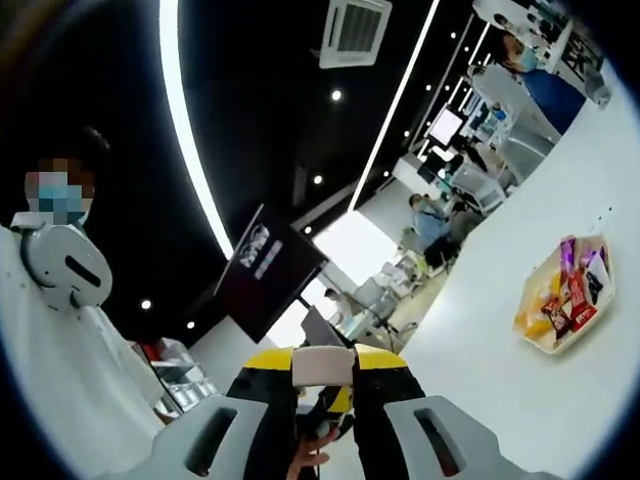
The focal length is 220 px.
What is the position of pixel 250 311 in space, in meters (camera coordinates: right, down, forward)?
(-0.330, 0.338, 0.954)

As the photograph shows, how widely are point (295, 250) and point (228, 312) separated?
1.797 ft

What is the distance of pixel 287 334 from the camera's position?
4.165 metres

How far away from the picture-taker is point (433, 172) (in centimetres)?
337.5

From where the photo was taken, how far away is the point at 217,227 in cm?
230.9

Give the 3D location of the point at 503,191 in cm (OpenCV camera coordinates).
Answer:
(156.7, -43.0, 132.8)

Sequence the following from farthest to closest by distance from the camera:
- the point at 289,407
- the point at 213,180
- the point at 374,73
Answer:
the point at 374,73
the point at 213,180
the point at 289,407

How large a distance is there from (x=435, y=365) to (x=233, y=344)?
4533 mm

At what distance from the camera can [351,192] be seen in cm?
532.6

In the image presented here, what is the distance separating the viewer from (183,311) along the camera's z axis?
3.384 m

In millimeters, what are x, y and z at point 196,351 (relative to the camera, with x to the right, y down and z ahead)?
(-2741, 2428, 3748)

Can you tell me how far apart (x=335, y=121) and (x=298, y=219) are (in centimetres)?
217.7

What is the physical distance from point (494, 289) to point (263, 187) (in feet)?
10.071

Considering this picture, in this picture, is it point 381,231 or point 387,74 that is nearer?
point 387,74

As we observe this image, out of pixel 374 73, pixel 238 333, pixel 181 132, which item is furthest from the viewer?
pixel 238 333

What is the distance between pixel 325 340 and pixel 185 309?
3.734 meters

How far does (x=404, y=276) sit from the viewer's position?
426.7 cm

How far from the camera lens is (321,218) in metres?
5.463

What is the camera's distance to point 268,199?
10.858 ft

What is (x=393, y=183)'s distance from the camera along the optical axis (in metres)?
6.415

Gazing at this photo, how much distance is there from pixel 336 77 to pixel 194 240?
2.948 meters

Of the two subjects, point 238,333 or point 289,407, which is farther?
point 238,333
